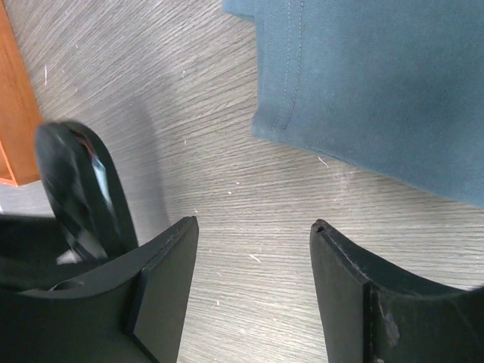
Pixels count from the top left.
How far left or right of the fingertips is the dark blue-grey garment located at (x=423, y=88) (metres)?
0.069 to the right
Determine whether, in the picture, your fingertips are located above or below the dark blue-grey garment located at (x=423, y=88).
below
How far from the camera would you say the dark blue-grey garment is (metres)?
0.130
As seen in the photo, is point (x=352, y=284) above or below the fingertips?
below
